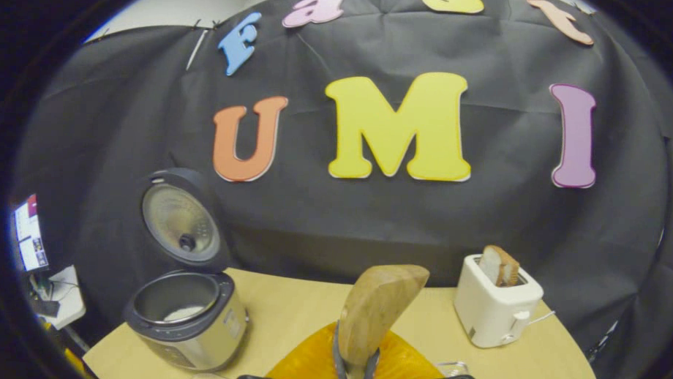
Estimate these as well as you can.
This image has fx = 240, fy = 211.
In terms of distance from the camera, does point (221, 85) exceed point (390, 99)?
yes

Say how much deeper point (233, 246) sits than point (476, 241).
11.5 inches

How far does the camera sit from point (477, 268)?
17.7 inches

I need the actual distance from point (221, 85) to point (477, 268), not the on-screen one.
43.1 inches

